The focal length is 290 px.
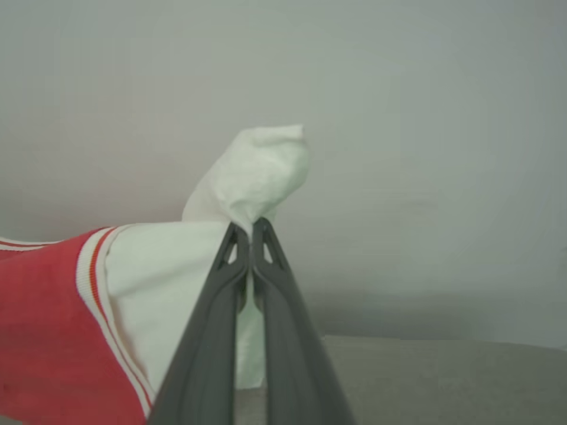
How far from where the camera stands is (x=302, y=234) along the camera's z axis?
361 mm

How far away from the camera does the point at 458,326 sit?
18.77 inches

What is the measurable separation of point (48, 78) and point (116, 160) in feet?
0.305

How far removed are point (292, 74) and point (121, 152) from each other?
185 mm

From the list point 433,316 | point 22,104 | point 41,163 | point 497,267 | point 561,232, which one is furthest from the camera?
point 433,316

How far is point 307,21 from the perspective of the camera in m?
0.220

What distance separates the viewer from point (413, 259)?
1.294 ft

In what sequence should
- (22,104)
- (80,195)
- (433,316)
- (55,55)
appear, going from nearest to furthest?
1. (55,55)
2. (22,104)
3. (80,195)
4. (433,316)

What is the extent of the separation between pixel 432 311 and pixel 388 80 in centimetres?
35.5

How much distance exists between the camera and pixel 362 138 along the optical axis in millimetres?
283

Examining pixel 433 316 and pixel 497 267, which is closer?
pixel 497 267

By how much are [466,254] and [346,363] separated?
0.235 m

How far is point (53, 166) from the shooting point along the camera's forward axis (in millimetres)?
285

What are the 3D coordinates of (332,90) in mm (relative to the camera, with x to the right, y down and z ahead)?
(41, -106, 254)

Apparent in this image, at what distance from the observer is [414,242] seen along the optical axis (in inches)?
14.75

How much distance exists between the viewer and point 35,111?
0.246m

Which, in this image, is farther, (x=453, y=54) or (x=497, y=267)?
(x=497, y=267)

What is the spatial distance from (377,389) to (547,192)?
0.916 feet

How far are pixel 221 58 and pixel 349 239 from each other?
0.249 m

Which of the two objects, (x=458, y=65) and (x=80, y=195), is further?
(x=80, y=195)

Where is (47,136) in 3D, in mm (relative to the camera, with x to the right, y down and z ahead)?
(-241, -78, 263)

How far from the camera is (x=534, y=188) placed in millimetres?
327

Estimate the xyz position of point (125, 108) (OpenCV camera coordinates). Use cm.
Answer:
(-14.7, -9.8, 25.1)
